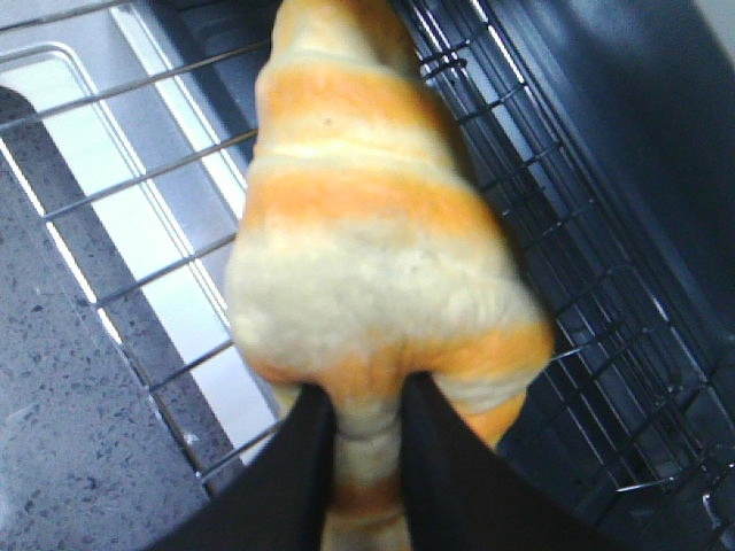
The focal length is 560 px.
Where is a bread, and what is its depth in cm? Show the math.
Position in the image: (373, 274)
Edge pixels: (231, 324), (490, 211)
Span in pixels = sqrt((490 - 231)^2 + (324 - 211)^2) = 283 px
Physical span ≈ 6.1 cm
Depth = focal length * physical span / span in pixels = 560 * 6.1 / 283 = 12.1 cm
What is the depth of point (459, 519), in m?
0.066
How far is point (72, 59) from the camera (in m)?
0.179
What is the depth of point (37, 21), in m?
0.176
